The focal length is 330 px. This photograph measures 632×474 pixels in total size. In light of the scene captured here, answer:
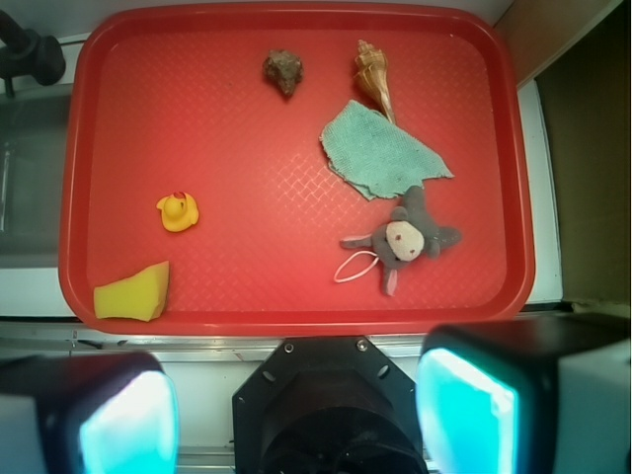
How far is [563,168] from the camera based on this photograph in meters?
0.296

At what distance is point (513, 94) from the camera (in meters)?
0.290

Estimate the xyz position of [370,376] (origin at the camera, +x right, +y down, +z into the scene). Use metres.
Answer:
(0.058, 0.110, 0.263)

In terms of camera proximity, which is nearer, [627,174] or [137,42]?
[627,174]

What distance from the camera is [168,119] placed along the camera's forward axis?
0.964ft

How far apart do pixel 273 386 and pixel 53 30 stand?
0.405 m

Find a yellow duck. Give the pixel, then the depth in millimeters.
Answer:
(177, 210), 277 millimeters

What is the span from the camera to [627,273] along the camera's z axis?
0.775ft

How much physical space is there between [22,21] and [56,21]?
3.7cm

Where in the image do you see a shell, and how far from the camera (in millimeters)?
(373,70), 277 millimeters

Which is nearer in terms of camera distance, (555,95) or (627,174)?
(627,174)

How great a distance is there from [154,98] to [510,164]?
1.100ft

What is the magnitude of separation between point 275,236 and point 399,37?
229mm

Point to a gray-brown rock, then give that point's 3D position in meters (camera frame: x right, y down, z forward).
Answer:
[283, 72], at (-0.014, -0.146, 0.277)

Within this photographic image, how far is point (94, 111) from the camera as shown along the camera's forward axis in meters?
0.291

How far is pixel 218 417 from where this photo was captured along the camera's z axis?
0.919 feet

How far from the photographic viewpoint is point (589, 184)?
0.269m

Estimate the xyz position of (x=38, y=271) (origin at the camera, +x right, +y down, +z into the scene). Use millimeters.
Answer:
(-245, 27, 287)

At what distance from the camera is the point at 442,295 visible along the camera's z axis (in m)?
0.292
